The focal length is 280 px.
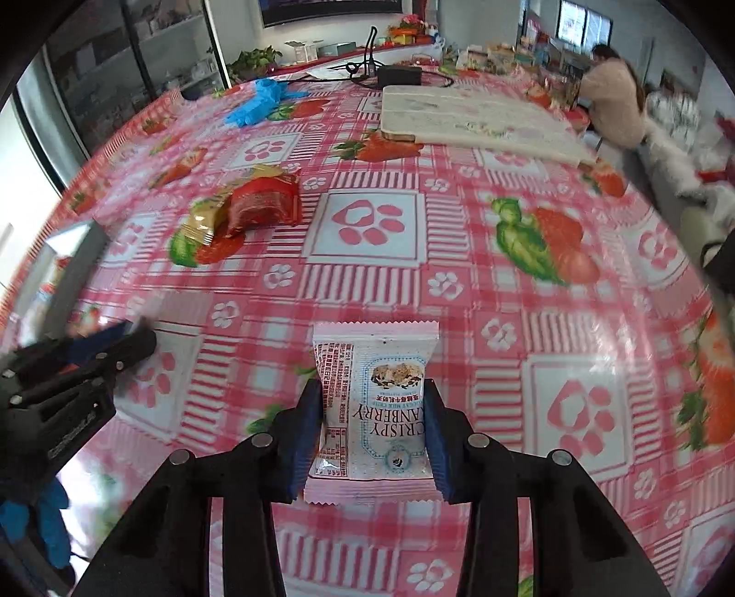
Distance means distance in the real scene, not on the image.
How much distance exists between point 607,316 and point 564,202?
4.38 inches

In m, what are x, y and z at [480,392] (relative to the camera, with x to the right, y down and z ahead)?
(0.053, 0.037, 0.125)

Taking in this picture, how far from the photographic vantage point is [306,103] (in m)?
0.317

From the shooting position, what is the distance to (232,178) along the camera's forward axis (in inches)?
8.91

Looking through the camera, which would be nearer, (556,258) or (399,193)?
(556,258)

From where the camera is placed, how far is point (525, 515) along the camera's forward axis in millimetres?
93

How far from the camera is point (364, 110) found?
283mm

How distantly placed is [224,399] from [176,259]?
4.96 inches

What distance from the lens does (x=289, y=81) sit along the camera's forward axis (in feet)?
1.232

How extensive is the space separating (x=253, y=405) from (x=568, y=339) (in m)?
0.173

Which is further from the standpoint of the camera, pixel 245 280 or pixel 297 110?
pixel 297 110

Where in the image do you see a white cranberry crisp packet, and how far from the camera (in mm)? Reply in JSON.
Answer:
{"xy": [375, 395], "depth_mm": 107}

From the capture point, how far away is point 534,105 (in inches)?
11.39

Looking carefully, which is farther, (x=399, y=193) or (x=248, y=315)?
(x=399, y=193)

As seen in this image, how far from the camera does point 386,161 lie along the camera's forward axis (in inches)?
8.55

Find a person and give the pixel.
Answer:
[613,103]

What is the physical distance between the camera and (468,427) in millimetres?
83

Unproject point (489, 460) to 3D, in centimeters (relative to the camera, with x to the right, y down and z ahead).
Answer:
(3.2, 3.9, 6.5)
